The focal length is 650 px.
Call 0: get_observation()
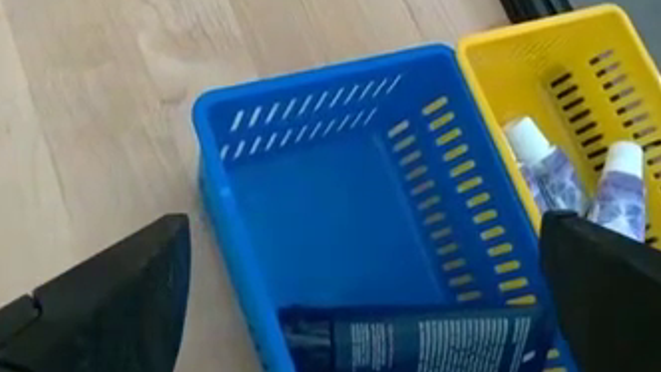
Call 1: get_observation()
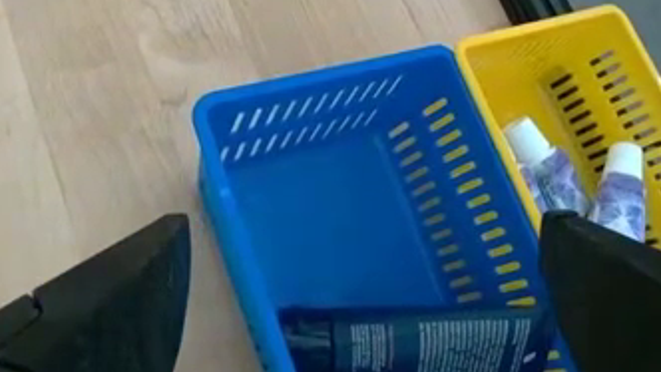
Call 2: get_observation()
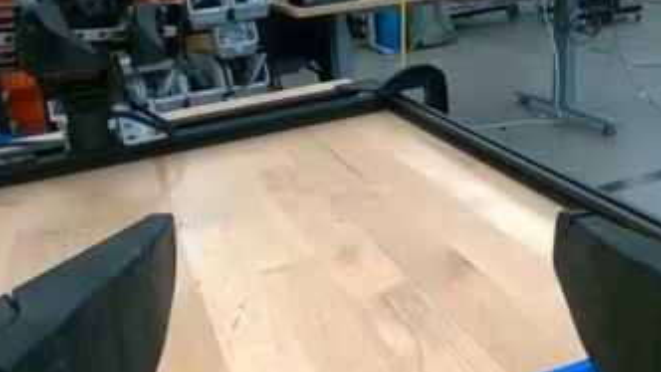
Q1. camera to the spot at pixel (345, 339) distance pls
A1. It's roughly 40.4 cm from the lens.

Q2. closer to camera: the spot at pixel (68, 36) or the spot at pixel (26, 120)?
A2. Looks like the spot at pixel (68, 36).

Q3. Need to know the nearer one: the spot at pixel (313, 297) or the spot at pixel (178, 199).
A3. That's the spot at pixel (313, 297).

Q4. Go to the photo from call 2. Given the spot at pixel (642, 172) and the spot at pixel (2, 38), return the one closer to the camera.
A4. It looks like the spot at pixel (2, 38) is nearer.

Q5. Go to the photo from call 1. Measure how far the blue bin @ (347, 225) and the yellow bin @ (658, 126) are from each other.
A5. About 15.6 cm, straight-line.

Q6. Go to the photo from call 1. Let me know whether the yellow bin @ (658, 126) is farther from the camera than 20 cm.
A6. Yes

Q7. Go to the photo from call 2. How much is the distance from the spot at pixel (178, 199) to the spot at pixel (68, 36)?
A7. Close to 19.0 cm.

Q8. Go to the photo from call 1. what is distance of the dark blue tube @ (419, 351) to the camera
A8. Approximately 22.9 cm.

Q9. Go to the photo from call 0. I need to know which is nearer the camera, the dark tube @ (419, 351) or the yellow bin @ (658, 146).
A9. The dark tube.

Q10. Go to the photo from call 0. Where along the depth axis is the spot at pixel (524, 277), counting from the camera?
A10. Close to 25.0 cm.

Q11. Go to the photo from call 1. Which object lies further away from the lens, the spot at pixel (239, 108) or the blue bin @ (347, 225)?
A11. The farther one is the blue bin @ (347, 225).

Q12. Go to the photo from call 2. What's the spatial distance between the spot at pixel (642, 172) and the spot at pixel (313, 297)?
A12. About 240.1 cm apart.

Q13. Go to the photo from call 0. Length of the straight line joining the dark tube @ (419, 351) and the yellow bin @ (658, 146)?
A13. approx 16.5 cm

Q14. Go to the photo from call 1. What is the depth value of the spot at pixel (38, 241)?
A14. It's 22.6 cm away.

